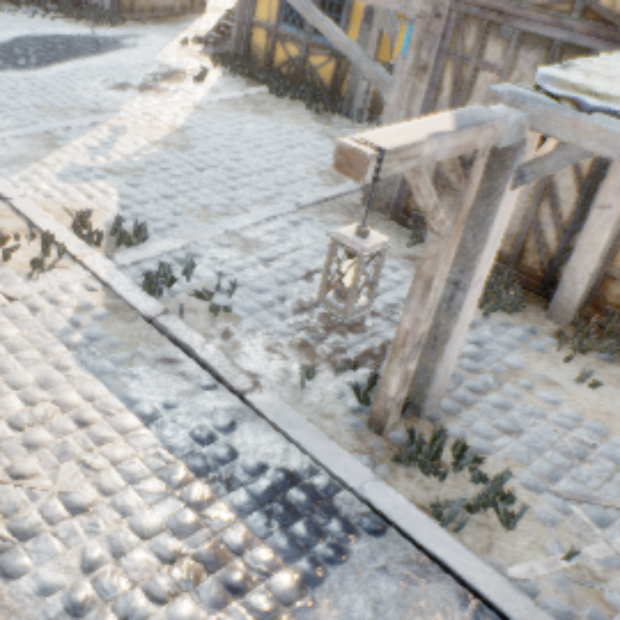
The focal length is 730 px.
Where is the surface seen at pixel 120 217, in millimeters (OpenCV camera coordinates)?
(-2415, -1186, 8966)

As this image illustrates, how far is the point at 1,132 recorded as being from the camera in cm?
1106

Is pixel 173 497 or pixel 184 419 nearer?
pixel 173 497

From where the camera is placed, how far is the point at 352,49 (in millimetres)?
10351

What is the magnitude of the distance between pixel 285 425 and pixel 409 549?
4.79 feet

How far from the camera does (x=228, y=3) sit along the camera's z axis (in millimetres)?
21343

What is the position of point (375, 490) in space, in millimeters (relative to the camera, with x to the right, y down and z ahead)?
(476, 1462, 6275)

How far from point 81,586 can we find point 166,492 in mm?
1068

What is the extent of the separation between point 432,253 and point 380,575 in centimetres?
243

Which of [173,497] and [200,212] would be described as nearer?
[173,497]

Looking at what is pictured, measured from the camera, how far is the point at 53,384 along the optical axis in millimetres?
6535

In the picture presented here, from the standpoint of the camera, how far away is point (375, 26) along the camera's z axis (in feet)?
43.6

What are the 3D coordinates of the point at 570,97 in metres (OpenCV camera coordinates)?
(1.77, -1.51, 5.61)

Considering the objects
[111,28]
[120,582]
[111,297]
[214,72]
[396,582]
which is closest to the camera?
[120,582]

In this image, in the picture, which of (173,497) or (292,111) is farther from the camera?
(292,111)

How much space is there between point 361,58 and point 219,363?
528 centimetres

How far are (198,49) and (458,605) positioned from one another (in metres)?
14.3

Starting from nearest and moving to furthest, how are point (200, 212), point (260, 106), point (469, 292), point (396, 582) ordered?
point (396, 582), point (469, 292), point (200, 212), point (260, 106)

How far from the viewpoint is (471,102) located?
945cm

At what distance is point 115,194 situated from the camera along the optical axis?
9.96 m

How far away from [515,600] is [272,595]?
5.74 ft

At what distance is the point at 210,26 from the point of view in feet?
61.5

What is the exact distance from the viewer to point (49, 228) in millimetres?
8726
